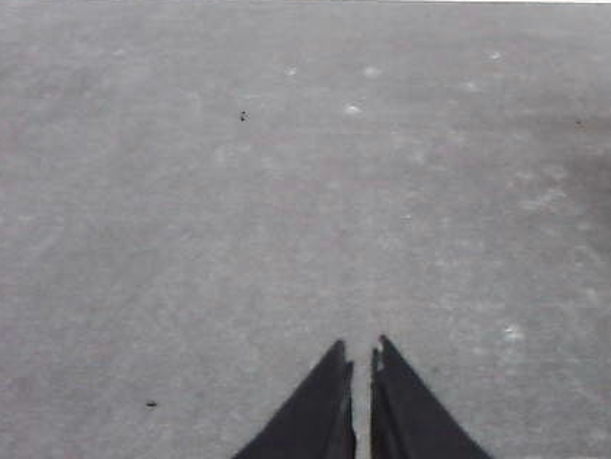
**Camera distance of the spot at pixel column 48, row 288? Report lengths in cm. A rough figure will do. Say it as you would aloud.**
thirty-two centimetres

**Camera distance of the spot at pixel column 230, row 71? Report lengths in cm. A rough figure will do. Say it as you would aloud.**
fifty-three centimetres

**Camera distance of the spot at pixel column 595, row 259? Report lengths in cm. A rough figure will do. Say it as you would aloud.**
thirty-two centimetres

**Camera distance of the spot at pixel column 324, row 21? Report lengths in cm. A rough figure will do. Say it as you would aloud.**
sixty-three centimetres

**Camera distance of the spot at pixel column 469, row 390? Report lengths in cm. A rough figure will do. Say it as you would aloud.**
twenty-six centimetres

